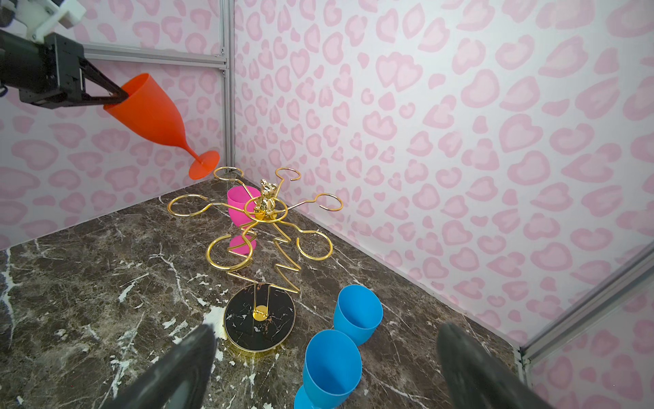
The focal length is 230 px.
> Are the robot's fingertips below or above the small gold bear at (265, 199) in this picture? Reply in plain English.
The robot's fingertips appear below the small gold bear at (265, 199) in the picture.
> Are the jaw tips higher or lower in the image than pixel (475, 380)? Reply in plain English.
In the image, the jaw tips appear higher than pixel (475, 380).
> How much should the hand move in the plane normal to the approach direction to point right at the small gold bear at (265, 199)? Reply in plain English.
It's 92 millimeters to the left and 60 millimeters down.
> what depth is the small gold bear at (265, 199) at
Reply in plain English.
I'd say 348 millimeters.
